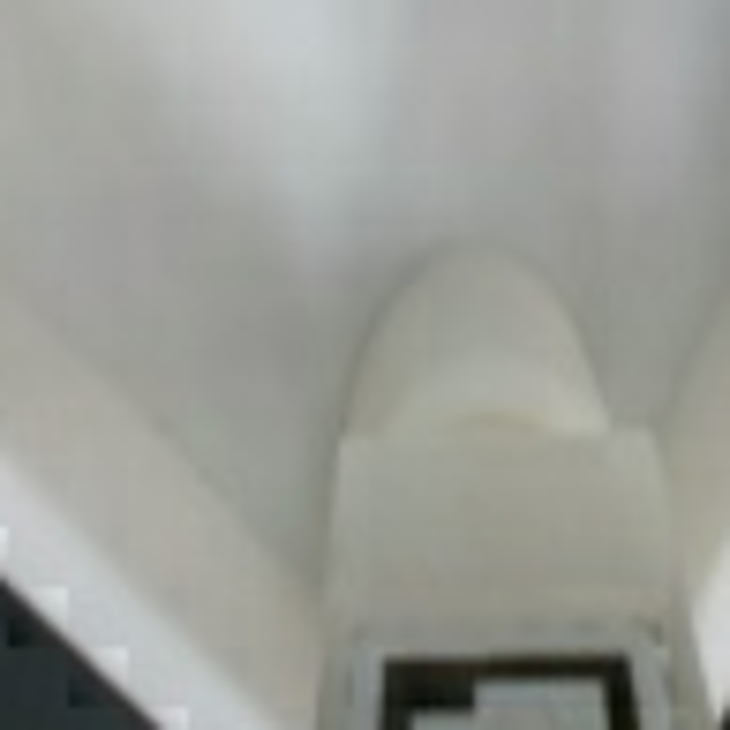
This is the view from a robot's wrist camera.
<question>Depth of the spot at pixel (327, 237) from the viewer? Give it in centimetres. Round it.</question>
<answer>I'd estimate 15 cm.</answer>
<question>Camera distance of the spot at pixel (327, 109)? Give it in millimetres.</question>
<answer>Looks like 147 mm.</answer>
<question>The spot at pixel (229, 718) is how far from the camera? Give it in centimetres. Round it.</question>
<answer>14 cm from the camera.</answer>
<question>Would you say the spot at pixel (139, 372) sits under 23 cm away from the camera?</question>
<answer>Yes.</answer>
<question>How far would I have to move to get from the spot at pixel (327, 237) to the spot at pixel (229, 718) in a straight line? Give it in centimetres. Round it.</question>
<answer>Roughly 4 cm in a straight line.</answer>
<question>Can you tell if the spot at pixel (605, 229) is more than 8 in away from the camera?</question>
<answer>No.</answer>
